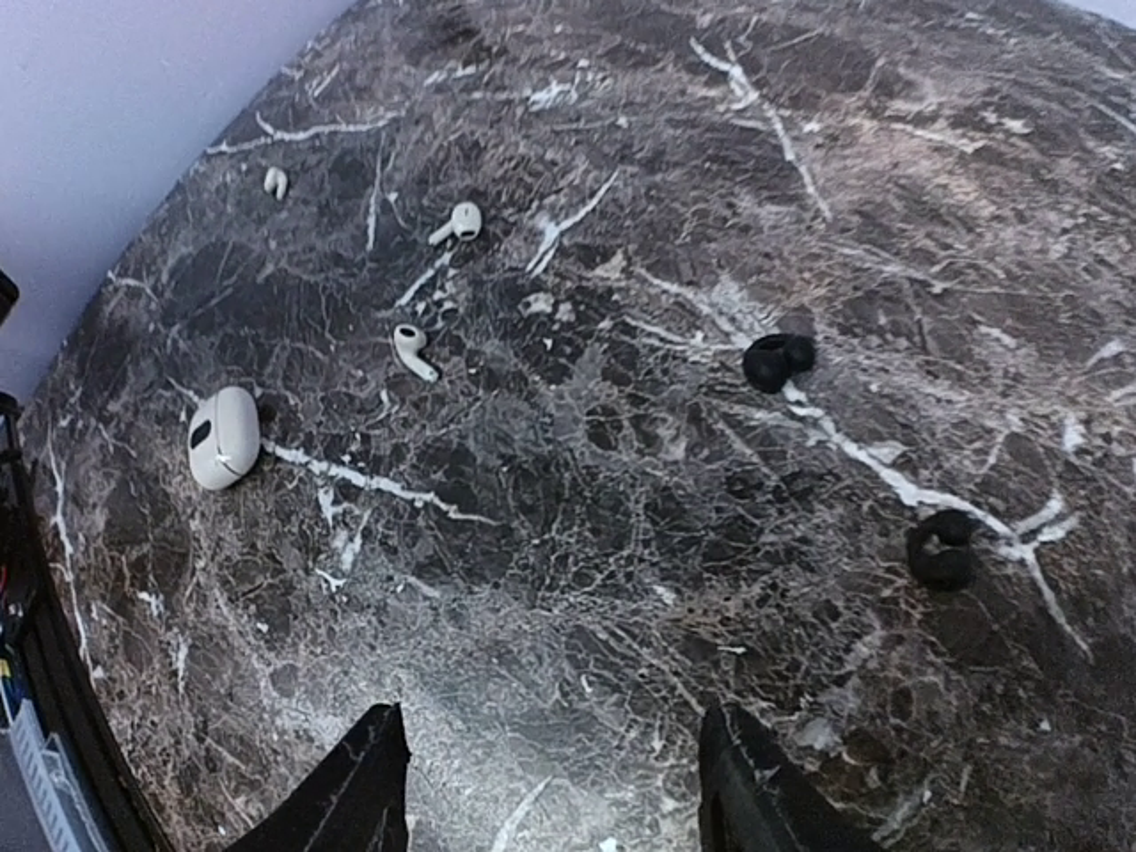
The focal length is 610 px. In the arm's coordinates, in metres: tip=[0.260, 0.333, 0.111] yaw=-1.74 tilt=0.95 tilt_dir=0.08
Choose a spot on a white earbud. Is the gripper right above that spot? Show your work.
White earbud: pixel (409, 338)
Where the gripper would land: (659, 719)
Error right in the picture ≈ -0.097 m
Error up in the picture ≈ 0.159 m
Picture right, in the arm's axes = (cos(yaw), sin(yaw)) = (cos(-1.74), sin(-1.74)) = (-0.168, -0.986)
Picture up, in the arm's axes = (-sin(yaw), cos(yaw)) = (0.986, -0.168)
Move = error right × picture right + error up × picture up = -0.097 × (-0.168, -0.986) + 0.159 × (0.986, -0.168) = (0.173, 0.069) m
Goal = tip + move = (0.260, 0.333) + (0.173, 0.069) = (0.433, 0.402) m
Length of the move = √(0.173² + 0.069²) = 0.186 m
Lined up (within 0.02 m)? 0.186 ≥ 0.02, so no
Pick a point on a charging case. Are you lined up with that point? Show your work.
Charging case: pixel (222, 426)
Where the gripper would land: (659, 719)
Error right in the picture ≈ -0.203 m
Error up in the picture ≈ 0.130 m
Picture right, in the arm's axes = (cos(yaw), sin(yaw)) = (cos(-1.74), sin(-1.74)) = (-0.168, -0.986)
Picture up, in the arm's axes = (-sin(yaw), cos(yaw)) = (0.986, -0.168)
Move = error right × picture right + error up × picture up = -0.203 × (-0.168, -0.986) + 0.130 × (0.986, -0.168) = (0.162, 0.178) m
Goal = tip + move = (0.260, 0.333) + (0.162, 0.178) = (0.422, 0.511) m
Length of the move = √(0.162² + 0.178²) = 0.241 m
Lined up (within 0.02 m)? 0.241 ≥ 0.02, so no
